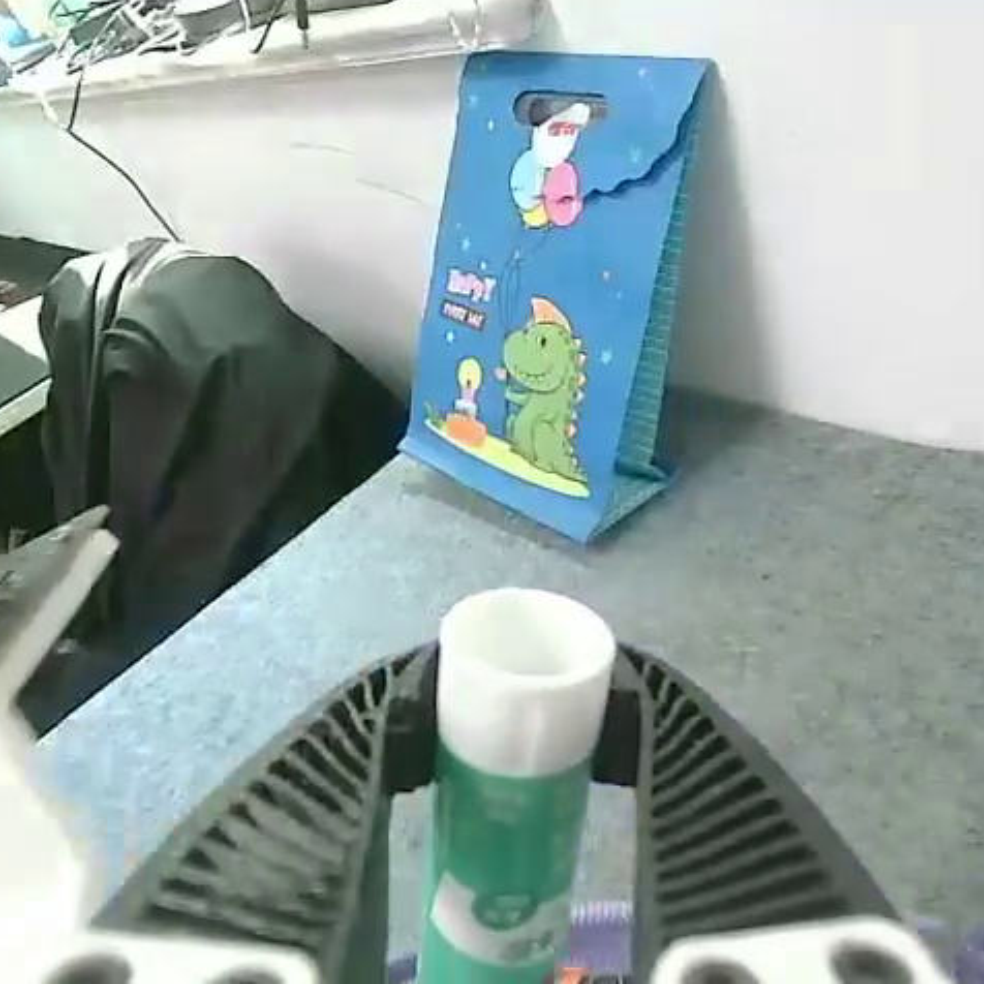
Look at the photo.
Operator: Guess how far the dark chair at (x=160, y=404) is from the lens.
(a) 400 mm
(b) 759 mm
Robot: (b)
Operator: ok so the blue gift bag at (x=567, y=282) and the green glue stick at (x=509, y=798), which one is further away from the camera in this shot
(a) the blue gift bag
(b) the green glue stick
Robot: (a)
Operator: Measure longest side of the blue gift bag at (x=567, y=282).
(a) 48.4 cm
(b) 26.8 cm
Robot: (b)
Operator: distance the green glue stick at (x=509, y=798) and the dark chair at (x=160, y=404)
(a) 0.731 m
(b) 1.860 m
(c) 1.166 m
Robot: (a)
